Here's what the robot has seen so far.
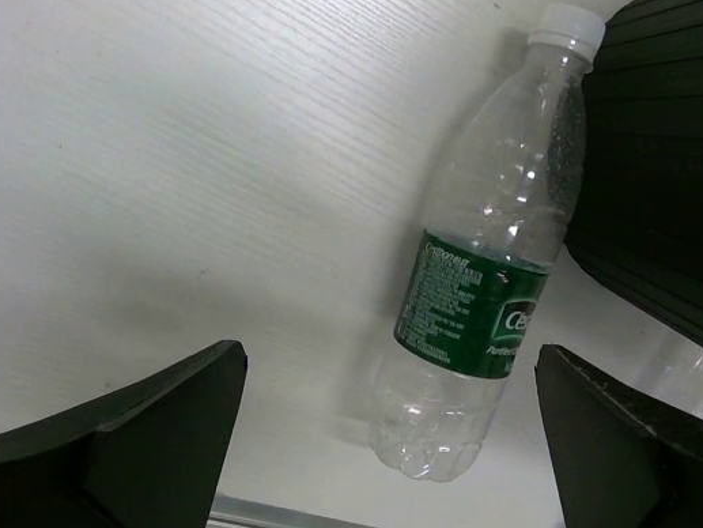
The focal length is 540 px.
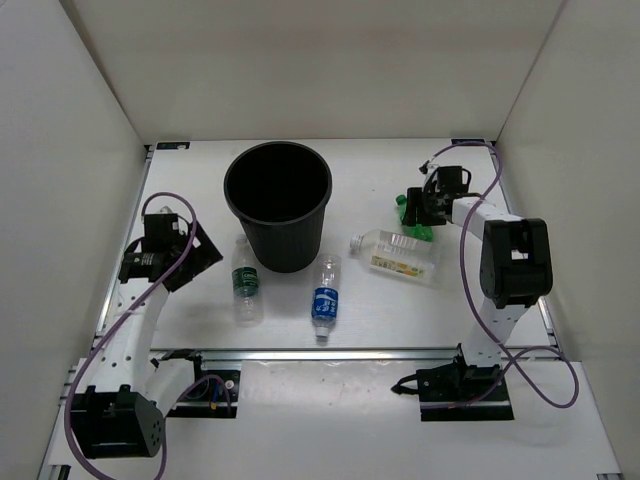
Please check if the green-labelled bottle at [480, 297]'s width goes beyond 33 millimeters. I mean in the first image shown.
Yes.
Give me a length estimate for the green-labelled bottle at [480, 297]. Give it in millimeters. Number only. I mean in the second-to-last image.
227
